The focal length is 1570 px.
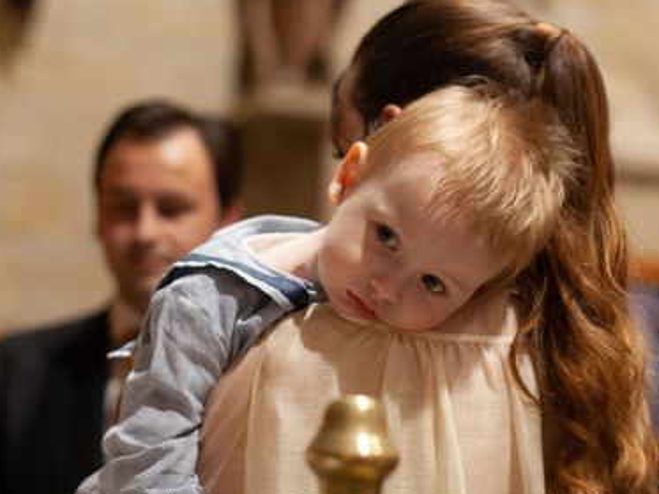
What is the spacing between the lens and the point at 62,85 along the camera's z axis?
6.07 m

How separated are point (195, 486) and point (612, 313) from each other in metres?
0.53

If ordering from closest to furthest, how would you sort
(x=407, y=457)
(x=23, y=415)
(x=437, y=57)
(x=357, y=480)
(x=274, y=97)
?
(x=357, y=480) → (x=407, y=457) → (x=437, y=57) → (x=23, y=415) → (x=274, y=97)

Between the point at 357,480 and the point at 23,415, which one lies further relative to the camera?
the point at 23,415

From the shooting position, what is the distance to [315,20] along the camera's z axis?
6.09m

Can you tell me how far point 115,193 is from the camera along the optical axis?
10.7ft

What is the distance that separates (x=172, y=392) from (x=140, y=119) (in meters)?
1.73

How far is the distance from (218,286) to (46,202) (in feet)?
14.7

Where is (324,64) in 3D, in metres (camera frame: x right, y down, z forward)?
(-0.02, -0.72, 6.16)

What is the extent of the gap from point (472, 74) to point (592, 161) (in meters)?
0.18

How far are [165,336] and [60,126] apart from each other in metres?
4.51

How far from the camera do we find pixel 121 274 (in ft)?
10.5

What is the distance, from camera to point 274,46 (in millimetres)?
6190

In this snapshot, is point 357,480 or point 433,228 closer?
point 357,480

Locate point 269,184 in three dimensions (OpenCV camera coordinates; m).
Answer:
(-0.25, -0.26, 6.51)

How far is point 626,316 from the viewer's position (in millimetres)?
1839

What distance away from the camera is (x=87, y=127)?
20.1 ft

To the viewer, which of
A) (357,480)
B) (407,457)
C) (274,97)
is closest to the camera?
(357,480)

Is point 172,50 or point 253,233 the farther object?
point 172,50

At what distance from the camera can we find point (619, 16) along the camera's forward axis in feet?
23.9

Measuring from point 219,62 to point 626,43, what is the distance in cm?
206

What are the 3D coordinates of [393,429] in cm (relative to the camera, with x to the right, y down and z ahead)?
(7, 19, 162)

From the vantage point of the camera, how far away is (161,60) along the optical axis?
20.6 feet
